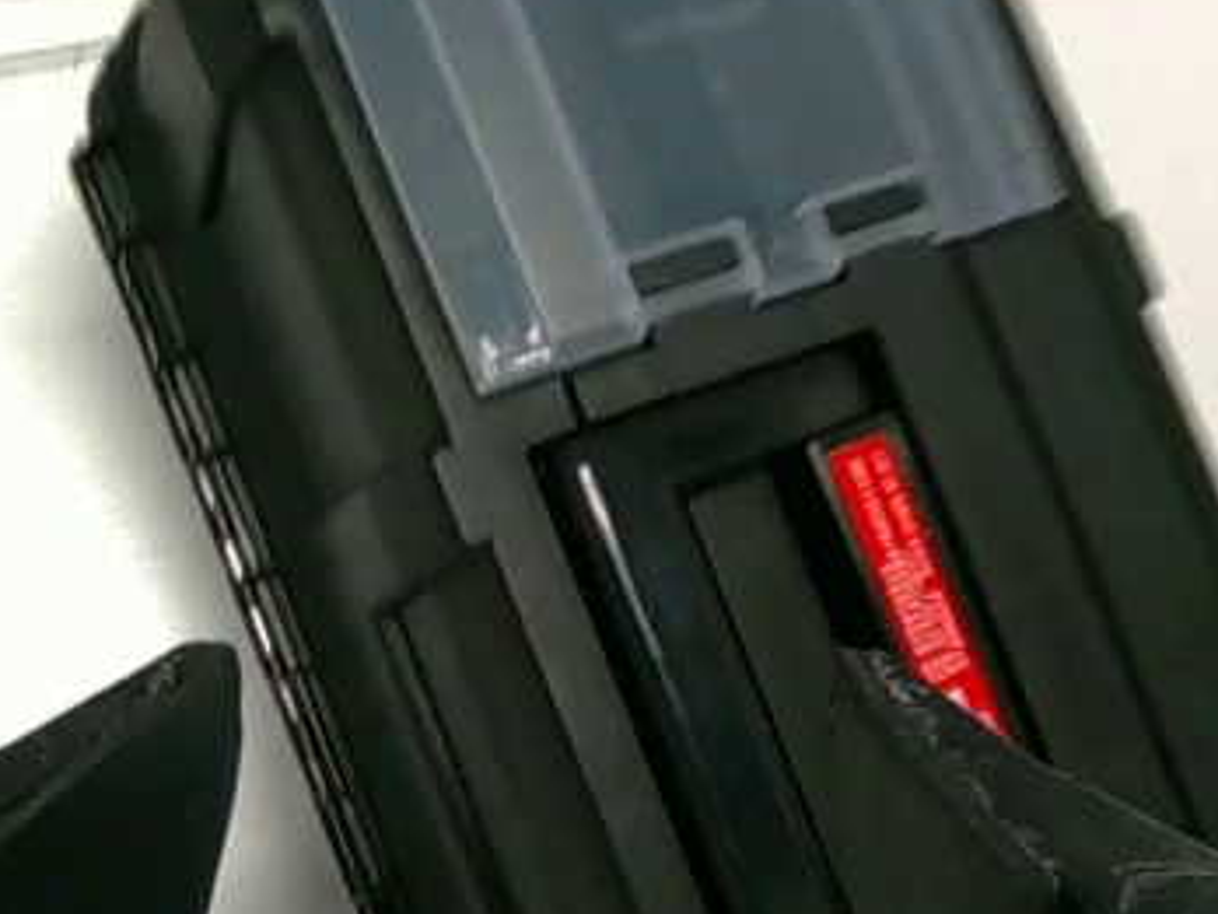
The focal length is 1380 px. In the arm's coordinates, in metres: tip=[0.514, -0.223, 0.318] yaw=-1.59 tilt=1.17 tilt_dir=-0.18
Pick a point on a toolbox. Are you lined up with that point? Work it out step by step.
Toolbox: pixel (631, 285)
Spot straight below the gripper: (229, 805)
Gap right in the picture ≈ 0.045 m
Gap up in the picture ≈ 0.087 m
Picture right, in the arm's axes = (cos(yaw), sin(yaw)) = (cos(-1.59), sin(-1.59)) = (-0.019, -1.000)
Picture up, in the arm's axes = (-sin(yaw), cos(yaw)) = (1.000, -0.019)
Move = gap right * picture right + gap up * picture up = 0.045 * (-0.019, -1.000) + 0.087 * (1.000, -0.019) = (0.086, -0.047) m
Goal = tip + move = (0.514, -0.223) + (0.086, -0.047) = (0.600, -0.270) m
Length of the move = sqrt(0.086^2 + (-0.047)^2) = 0.098 m
Lined up (within 0.02 m)? 0.098 >= 0.02, so no
